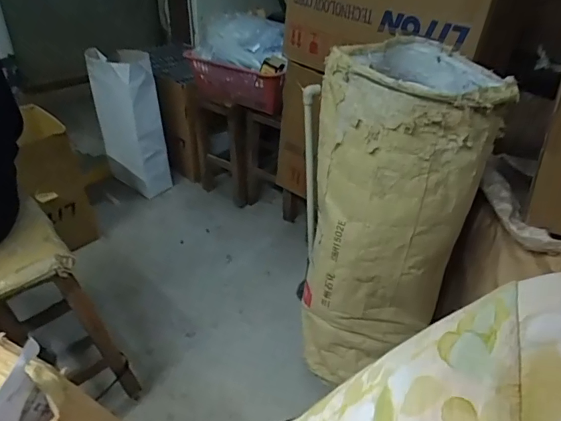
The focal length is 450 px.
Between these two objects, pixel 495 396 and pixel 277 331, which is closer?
pixel 495 396

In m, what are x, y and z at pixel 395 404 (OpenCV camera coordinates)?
(0.059, 0.099, 0.230)

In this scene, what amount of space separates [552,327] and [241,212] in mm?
1847

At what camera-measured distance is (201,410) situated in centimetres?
125.9

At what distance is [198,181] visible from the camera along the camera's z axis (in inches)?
86.20

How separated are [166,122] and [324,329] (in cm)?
122.0

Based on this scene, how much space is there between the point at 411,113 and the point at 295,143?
2.103 feet

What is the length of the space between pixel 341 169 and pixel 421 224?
0.217 meters

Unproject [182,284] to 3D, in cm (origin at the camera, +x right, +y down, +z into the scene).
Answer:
(-36.3, 27.3, 166.2)

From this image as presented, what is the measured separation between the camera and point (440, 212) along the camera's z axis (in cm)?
99.1

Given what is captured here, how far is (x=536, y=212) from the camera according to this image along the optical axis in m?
1.043

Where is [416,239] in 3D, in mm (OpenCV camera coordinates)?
(307, 65, 1014)

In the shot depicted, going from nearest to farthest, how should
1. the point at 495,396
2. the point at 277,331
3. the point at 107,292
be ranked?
the point at 495,396 < the point at 277,331 < the point at 107,292

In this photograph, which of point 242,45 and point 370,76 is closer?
point 370,76

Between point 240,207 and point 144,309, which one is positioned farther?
point 240,207

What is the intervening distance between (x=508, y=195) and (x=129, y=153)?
155.9 centimetres

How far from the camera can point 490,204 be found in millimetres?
1166

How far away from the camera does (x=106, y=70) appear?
176.6 centimetres

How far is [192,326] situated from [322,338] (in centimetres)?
48.0

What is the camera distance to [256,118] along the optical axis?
1803 mm

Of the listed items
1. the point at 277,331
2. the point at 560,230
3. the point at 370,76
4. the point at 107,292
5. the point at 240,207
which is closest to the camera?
the point at 370,76

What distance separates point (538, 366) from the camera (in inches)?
7.25

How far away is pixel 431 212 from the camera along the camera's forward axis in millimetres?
987
